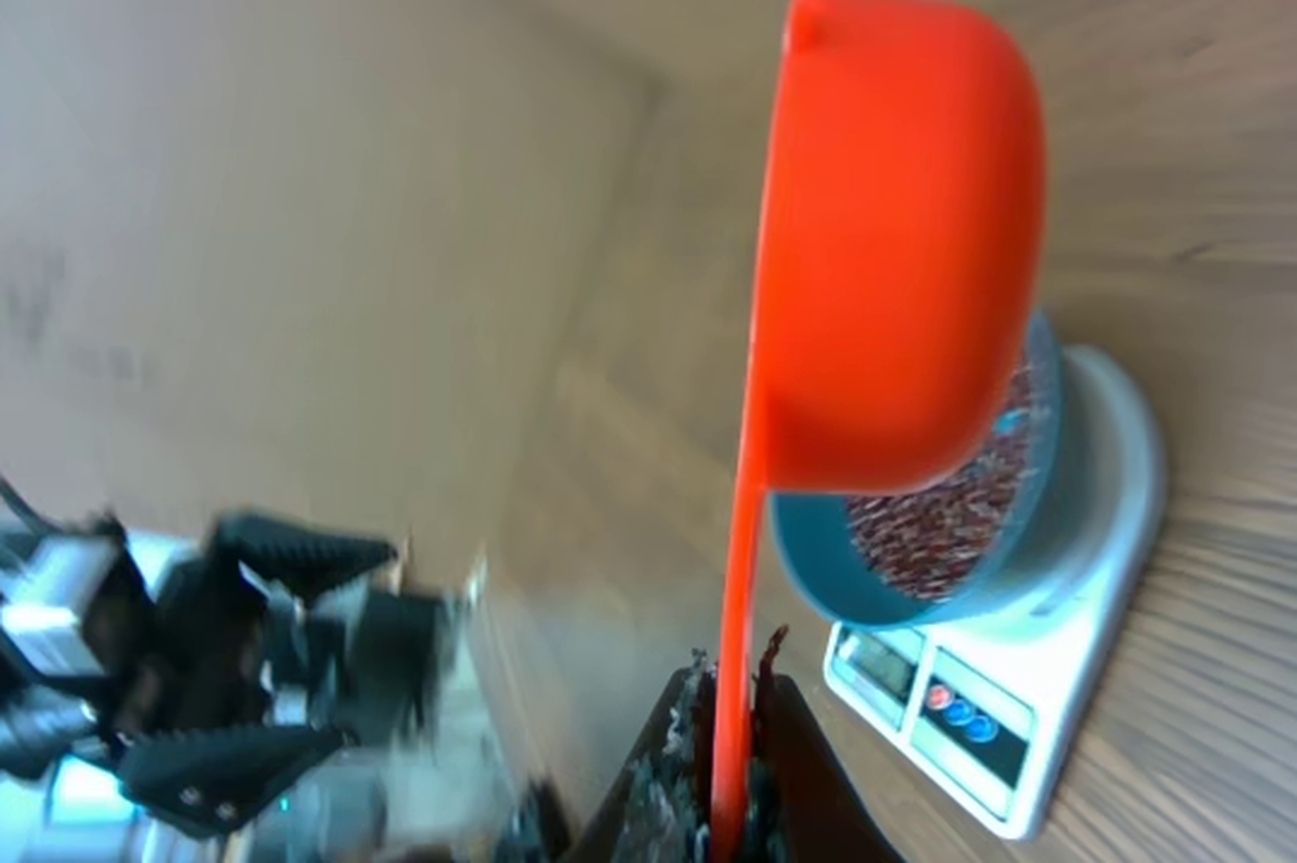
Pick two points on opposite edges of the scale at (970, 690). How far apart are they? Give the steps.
Actual span ≈ 18.9 cm
Opposite edges: (912, 758), (1163, 456)
Apparent span = √((1163 - 912)² + (758 - 456)²) = 393 px
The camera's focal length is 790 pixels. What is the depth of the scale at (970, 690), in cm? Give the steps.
Distance from the camera = focal length · actual span / apparent span = 790 · 18.9 / 393 = 38.0 cm
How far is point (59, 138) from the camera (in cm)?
72.4
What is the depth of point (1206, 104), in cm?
37.2
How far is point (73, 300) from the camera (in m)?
0.772
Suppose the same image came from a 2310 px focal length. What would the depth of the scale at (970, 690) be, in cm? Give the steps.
Distance from the camera = focal length · actual span / apparent span = 2310 · 18.9 / 393 = 111.1 cm
